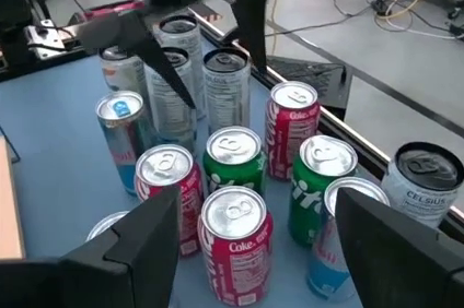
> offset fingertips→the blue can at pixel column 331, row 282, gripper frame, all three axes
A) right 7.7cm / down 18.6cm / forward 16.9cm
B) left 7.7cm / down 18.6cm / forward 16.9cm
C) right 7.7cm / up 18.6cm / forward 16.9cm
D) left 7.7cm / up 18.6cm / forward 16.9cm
A
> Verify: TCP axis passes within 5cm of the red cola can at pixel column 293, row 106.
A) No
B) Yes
A
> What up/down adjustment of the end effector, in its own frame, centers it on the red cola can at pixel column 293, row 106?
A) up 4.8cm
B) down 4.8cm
B
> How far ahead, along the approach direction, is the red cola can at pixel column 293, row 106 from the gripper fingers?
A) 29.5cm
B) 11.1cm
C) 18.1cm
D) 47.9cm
A
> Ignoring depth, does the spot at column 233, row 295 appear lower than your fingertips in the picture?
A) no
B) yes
B
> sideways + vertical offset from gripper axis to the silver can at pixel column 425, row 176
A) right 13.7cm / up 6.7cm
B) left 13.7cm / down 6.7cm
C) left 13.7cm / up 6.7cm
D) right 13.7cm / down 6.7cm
D
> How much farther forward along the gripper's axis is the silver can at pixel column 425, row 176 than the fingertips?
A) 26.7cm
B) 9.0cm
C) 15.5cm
C
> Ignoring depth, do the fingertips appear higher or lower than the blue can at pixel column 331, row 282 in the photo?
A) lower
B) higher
B
